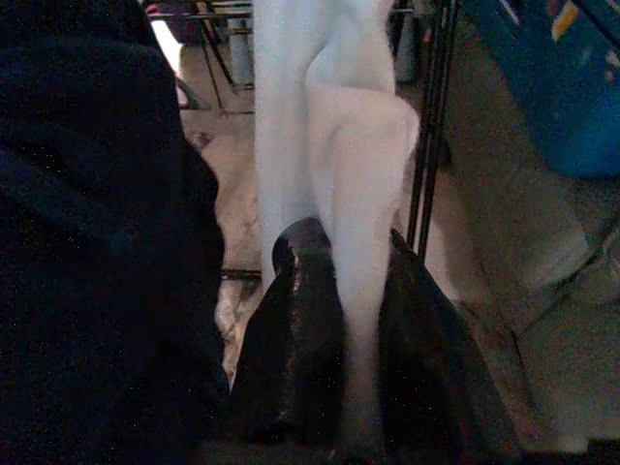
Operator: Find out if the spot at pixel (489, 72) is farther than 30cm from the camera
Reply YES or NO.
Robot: YES.
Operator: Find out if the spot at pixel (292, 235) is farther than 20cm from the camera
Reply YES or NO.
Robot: NO.
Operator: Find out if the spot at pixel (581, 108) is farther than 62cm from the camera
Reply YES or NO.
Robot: NO.
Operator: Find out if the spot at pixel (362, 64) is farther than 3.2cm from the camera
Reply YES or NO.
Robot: YES.
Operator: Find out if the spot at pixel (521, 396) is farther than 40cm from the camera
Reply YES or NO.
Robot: YES.
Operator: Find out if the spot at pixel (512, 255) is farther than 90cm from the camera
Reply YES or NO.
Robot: NO.
